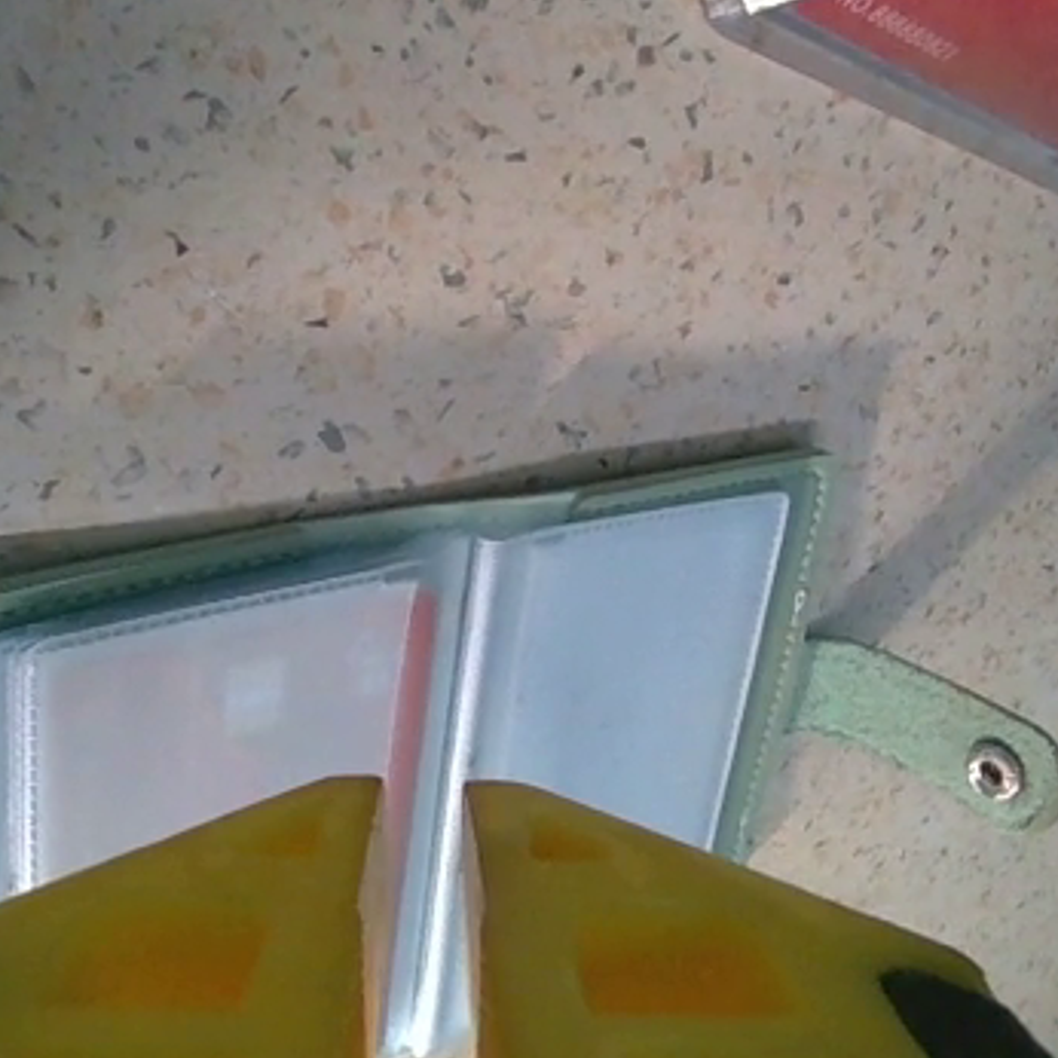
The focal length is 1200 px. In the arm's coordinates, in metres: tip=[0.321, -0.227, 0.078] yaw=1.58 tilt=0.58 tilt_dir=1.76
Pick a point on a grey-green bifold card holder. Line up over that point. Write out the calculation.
Grey-green bifold card holder: pixel (594, 643)
Where the gripper would land: (130, 519)
Error right in the picture ≈ 0.069 m
Error up in the picture ≈ -0.037 m
Picture right, in the arm's axes = (cos(yaw), sin(yaw)) = (cos(1.58), sin(1.58)) = (-0.009, 1.000)
Picture up, in the arm's axes = (-sin(yaw), cos(yaw)) = (-1.000, -0.009)
Move = error right · picture right + error up · picture up = 0.069 · (-0.009, 1.000) + (-0.037) · (-1.000, -0.009) = (0.036, 0.069) m
Goal = tip + move = (0.321, -0.227) + (0.036, 0.069) = (0.357, -0.158) m
Length of the move = √(0.036² + 0.069²) = 0.078 m
Lined up to begin with (within 0.02 m)? 0.078 ≥ 0.02, so no
